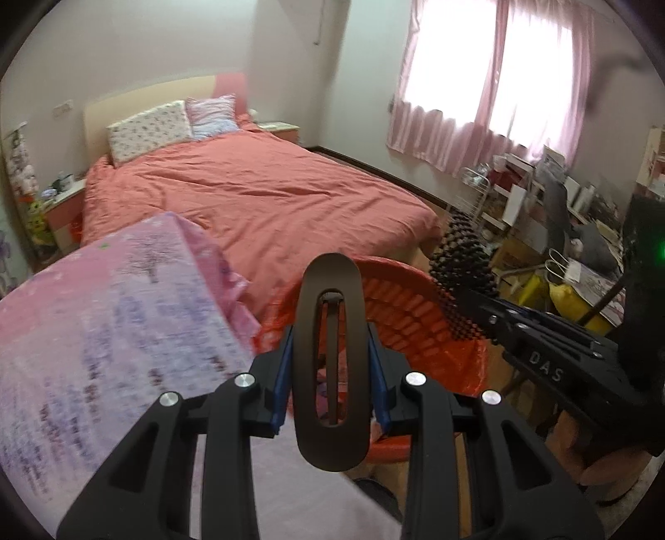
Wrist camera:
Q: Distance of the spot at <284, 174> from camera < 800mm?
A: no
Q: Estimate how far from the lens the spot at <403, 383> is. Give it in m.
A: 0.076m
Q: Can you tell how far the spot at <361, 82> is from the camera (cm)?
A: 212.9cm
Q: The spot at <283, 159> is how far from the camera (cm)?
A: 132.7cm
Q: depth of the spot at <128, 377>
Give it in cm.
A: 17.1cm
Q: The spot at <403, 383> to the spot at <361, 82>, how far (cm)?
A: 288.8cm
